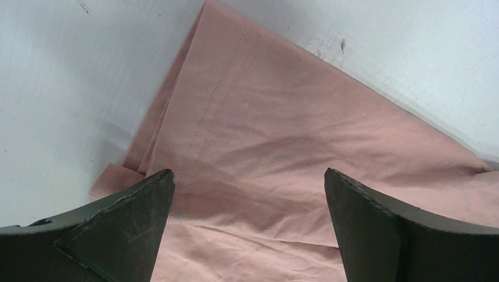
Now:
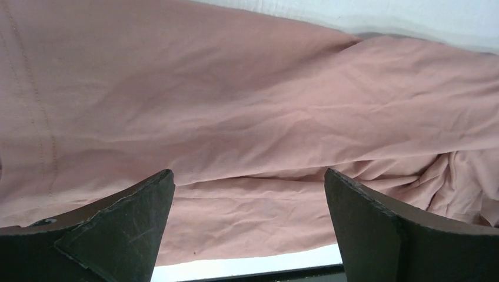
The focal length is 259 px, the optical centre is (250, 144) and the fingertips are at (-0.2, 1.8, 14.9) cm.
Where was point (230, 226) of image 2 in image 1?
[288, 281]
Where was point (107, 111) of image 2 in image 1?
[256, 157]
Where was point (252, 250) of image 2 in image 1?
out of view
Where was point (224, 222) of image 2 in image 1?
[285, 276]
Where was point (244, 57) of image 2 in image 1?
[391, 152]
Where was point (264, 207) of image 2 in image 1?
[328, 276]
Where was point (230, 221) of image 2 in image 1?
[291, 277]
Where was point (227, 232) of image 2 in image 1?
out of view
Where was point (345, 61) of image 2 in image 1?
[476, 186]
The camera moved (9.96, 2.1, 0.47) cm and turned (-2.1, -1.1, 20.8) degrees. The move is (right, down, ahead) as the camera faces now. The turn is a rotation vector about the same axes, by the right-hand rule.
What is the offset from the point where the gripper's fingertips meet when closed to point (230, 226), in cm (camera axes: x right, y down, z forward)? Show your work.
Match in image 1: (288, 281)
Lens distortion: small
Corrected for the turn = (288, 281) rotated by (2.1, 1.1, -20.8) degrees = (336, 247)
Parallax in x = 336 - 230 = 106 px
Pixels from centre = 336 - 250 = 86 px
Depth = (focal length * move right - pixels from centre * move ahead) / parallax = (259 * 9.96 - 86 * 0.47) / 106 = (2579.64 - 40.42) / 106 = 2539.22 / 106 = 24.0 cm
Right of the camera = (x - centre x) * depth / focal length = (230 - 250) * 24.0 / 259 = -1.9 cm
Down from the camera = (y - centre y) * depth / focal length = (226 - 144) * 24.0 / 259 = 7.6 cm
From the fingertips = (right, down, depth) - fingertips = (-1.9, 7.6, 24.0) - (-0.2, 1.8, 14.9) = (-1.7, 5.8, 9.1) cm
Would closing now pinch that exact spot? no
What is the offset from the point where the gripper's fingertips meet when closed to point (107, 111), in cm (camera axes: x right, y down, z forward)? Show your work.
Match in image 1: (256, 157)
Lens distortion: small
Corrected for the turn = (256, 157) rotated by (2.1, 1.1, -20.8) degrees = (263, 144)
Parallax in x = 263 - 107 = 156 px
Pixels from centre = 263 - 250 = 13 px
Depth = (focal length * move right - pixels from centre * move ahead) / parallax = (259 * 9.96 - 13 * 0.47) / 156 = (2579.64 - 6.11) / 156 = 2573.53 / 156 = 16.5 cm
Right of the camera = (x - centre x) * depth / focal length = (107 - 250) * 16.5 / 259 = -9.1 cm
Down from the camera = (y - centre y) * depth / focal length = (111 - 144) * 16.5 / 259 = -2.1 cm
From the fingertips = (right, down, depth) - fingertips = (-9.1, -2.1, 16.5) - (-0.2, 1.8, 14.9) = (-8.9, -3.9, 1.6) cm
Would closing now pinch that exact spot? no
